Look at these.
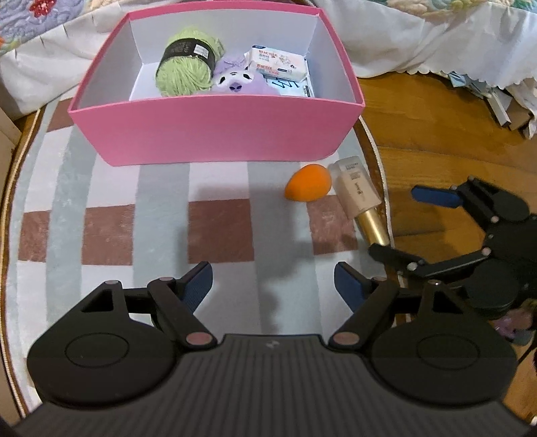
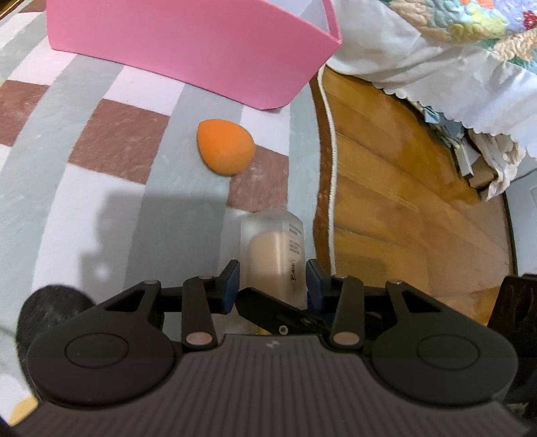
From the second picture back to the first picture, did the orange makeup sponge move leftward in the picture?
no
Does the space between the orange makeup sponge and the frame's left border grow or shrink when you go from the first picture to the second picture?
shrink
